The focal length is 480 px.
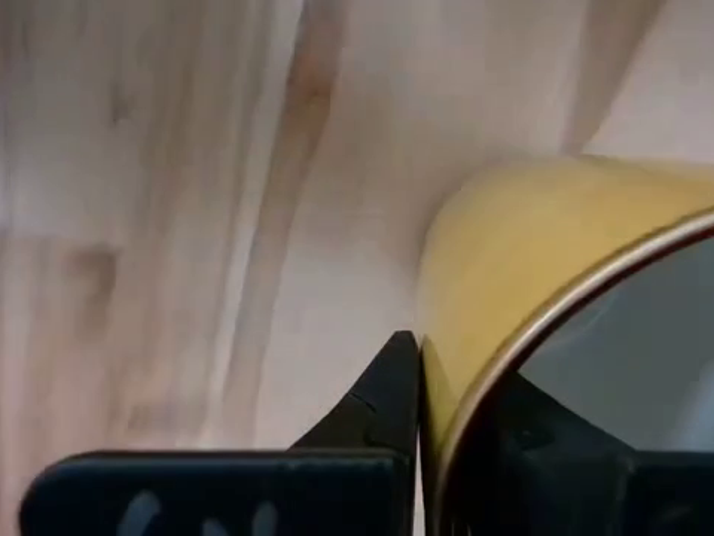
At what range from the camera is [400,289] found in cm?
18.5

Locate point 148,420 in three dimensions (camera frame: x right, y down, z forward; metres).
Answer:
(-0.081, 0.059, 0.193)

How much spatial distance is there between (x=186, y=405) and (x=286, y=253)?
0.073 m

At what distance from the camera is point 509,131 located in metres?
0.171

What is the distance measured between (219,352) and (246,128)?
83 mm

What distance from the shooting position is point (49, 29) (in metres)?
0.151

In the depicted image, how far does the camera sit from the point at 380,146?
169 millimetres

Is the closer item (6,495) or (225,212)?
(225,212)

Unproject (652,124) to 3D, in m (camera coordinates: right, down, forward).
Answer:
(0.112, -0.054, 0.174)

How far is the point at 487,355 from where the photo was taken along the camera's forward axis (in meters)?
0.066

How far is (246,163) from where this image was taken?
0.167 m

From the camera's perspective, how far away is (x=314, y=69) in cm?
16.0

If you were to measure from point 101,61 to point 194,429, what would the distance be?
0.444 ft

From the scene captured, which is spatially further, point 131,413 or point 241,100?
point 131,413

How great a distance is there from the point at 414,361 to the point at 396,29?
119mm

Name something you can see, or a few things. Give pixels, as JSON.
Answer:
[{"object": "yellow mug", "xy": [585, 237]}]

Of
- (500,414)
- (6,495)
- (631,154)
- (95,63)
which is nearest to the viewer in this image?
(500,414)

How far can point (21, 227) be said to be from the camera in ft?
0.550
